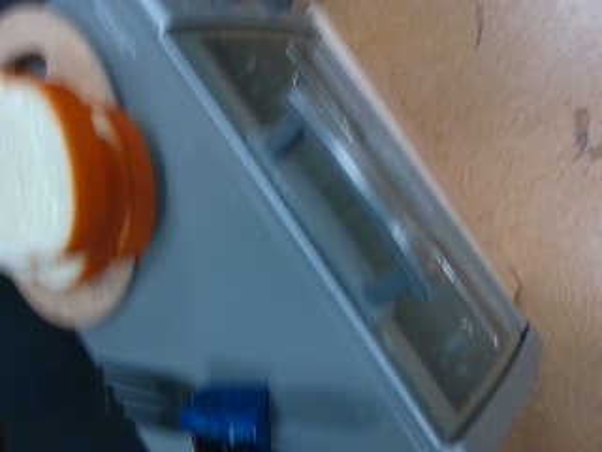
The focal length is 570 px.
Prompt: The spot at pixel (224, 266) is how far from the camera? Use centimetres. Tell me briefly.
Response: Seen from the camera, the spot at pixel (224, 266) lies at a depth of 33.6 centimetres.

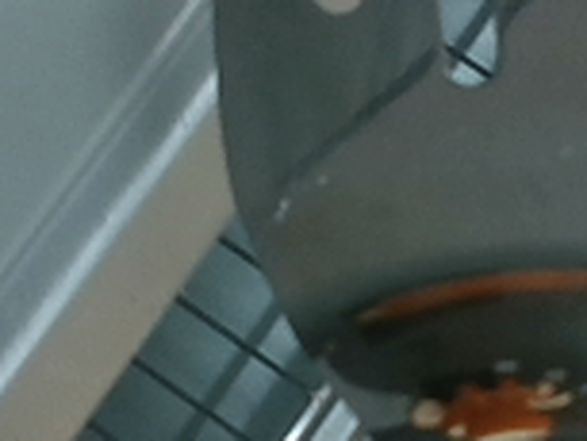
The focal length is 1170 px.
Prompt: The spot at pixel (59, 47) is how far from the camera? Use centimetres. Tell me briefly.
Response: Seen from the camera, the spot at pixel (59, 47) lies at a depth of 18.2 centimetres.

